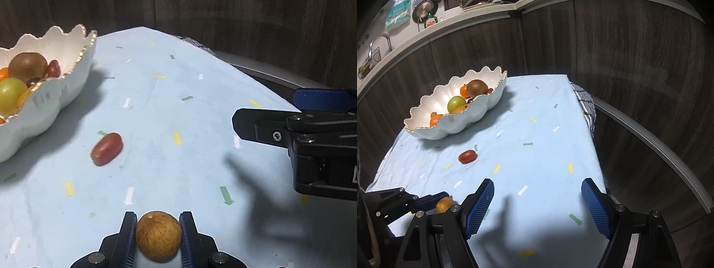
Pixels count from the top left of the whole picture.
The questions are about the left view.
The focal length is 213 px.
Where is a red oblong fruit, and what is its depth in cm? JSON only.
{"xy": [107, 144], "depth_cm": 16.3}
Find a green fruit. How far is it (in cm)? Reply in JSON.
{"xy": [9, 95], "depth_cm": 18.7}
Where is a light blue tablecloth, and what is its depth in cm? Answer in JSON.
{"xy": [56, 223], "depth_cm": 13.5}
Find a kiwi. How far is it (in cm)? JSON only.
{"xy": [27, 67], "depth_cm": 23.0}
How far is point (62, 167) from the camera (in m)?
0.17
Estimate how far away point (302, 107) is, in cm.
14.9
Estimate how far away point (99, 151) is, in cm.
16.1
